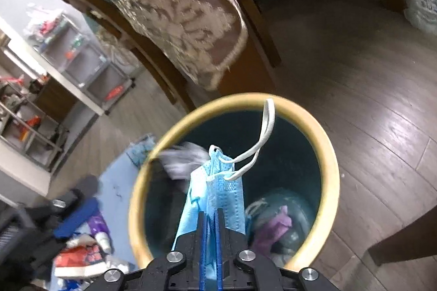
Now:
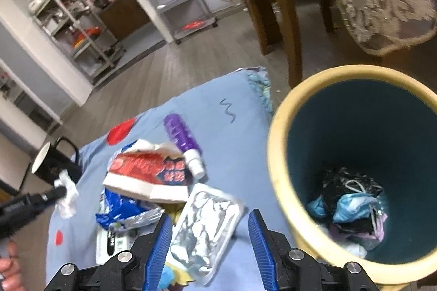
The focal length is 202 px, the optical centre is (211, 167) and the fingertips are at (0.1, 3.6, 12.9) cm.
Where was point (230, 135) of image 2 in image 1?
[120, 213]
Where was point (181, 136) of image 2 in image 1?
[92, 223]
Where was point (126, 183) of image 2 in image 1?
[67, 271]
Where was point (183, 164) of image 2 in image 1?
[97, 247]
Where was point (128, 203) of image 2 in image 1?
[74, 282]
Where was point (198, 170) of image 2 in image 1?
[105, 247]
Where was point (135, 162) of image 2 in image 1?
[68, 256]
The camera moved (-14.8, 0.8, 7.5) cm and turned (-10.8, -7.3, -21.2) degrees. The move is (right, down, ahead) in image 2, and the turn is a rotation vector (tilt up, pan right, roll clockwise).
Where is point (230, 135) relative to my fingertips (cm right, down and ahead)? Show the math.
Match in image 1: (120, 213)
Lens distortion: too large to triangulate
Depth: about 26.5 cm
Right of the camera = (x - centre x) * depth / focal length = (230 - 211) * 26.5 / 202 = 2.5 cm
Down from the camera = (y - centre y) * depth / focal length = (135 - 167) * 26.5 / 202 = -4.2 cm
Offset = (right, down, depth) - fingertips = (2.5, -4.2, 26.5) - (0.1, 3.6, 12.9) = (2.4, -7.8, 13.6) cm
Between the fingers? no
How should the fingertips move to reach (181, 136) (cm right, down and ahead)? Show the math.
Match in image 1: (92, 223)
Lens distortion: too large to triangulate
Depth: about 27.3 cm
Right of the camera: about -4.2 cm
Down from the camera: about -4.3 cm
Offset = (right, down, depth) - fingertips = (-4.2, -4.3, 27.3) - (0.1, 3.6, 12.9) = (-4.3, -7.9, 14.4) cm
Between the fingers? no
